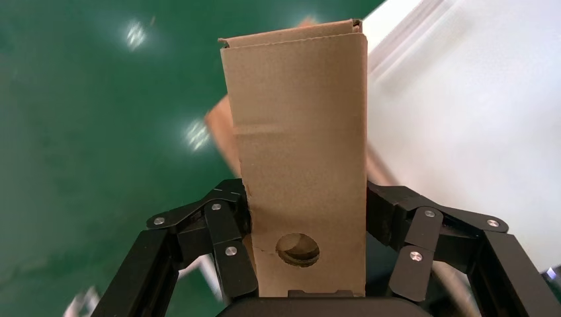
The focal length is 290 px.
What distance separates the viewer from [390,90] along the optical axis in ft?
1.71

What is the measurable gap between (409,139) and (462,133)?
0.08 meters

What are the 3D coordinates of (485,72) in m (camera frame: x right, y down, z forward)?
(0.338, -0.148, 0.472)

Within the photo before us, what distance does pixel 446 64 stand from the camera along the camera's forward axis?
1.605ft

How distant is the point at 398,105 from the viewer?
20.46 inches

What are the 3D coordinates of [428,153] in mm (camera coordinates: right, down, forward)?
(262, -15, 510)

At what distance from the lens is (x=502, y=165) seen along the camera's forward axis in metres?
0.47

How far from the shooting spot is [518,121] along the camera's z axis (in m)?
0.46

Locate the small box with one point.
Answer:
(300,139)

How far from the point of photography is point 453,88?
489 millimetres

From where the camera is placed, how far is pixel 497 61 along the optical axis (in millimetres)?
465

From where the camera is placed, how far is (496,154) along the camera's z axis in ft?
1.55

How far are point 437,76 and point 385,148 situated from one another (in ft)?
0.49

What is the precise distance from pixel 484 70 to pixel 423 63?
0.313ft

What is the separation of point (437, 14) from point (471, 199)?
0.32 m
